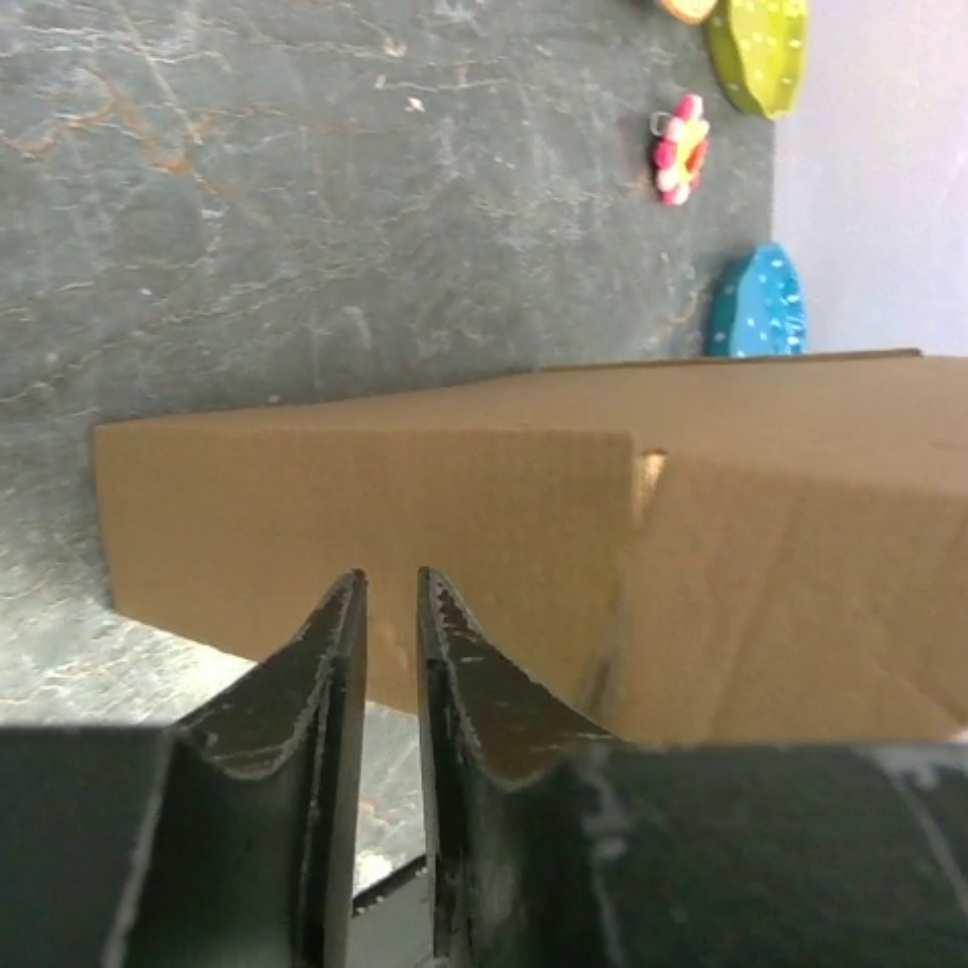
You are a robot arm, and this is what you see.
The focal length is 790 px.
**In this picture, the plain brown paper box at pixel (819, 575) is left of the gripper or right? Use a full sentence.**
In the photo, the plain brown paper box at pixel (819, 575) is found to the right of the gripper.

